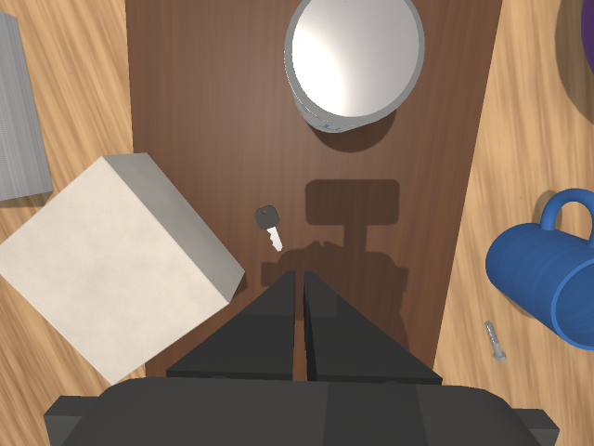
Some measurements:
Along the line the hand is pointing, how far ahead of the fingertips does pixel 404,201 lie, in inches? Round it. Leave out the unit.
Answer:
6
Is the robot's tool lined up with the can, allowing 2 in of error? (Y/N)
Answer:
N
Would a 2 in advance of the TCP along its approach vector fall short of the can? (Y/N)
Answer:
N
Estimate the sideways and vertical offset of the bolt from the gripper's line of sight. Measure in inches. Round it. Leave out the unit. Positive means right and up.
Answer:
[7, -5]
Straight-line distance, gripper fingertips to the key, in inches? Round it. Leave out the unit.
Answer:
6
The box near 120,264, relative to the gripper: left side or right side?
Answer:
left
What's the remaining forward stroke to the bolt, in inches? Round it. Leave out the unit.
Answer:
5
